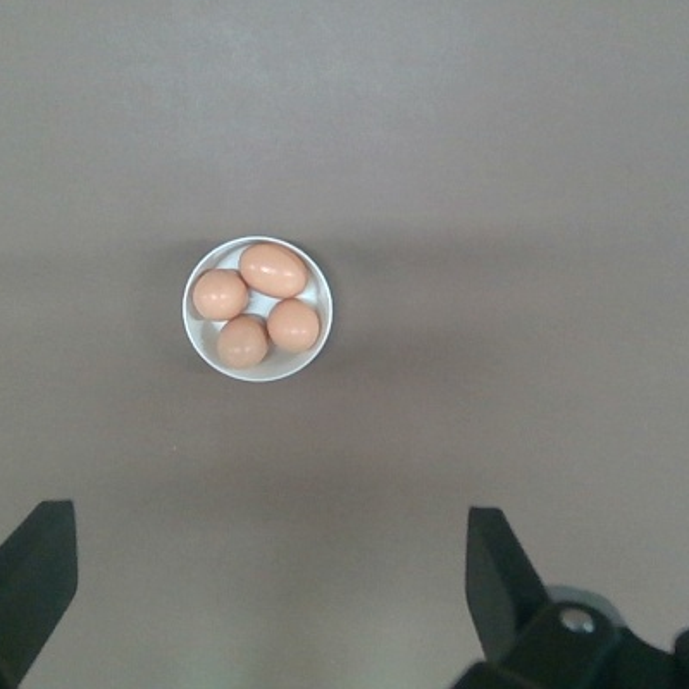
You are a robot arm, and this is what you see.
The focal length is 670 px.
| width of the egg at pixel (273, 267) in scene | 5.4 centimetres |
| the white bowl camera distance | 55.5 centimetres |
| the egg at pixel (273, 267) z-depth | 52.9 centimetres |
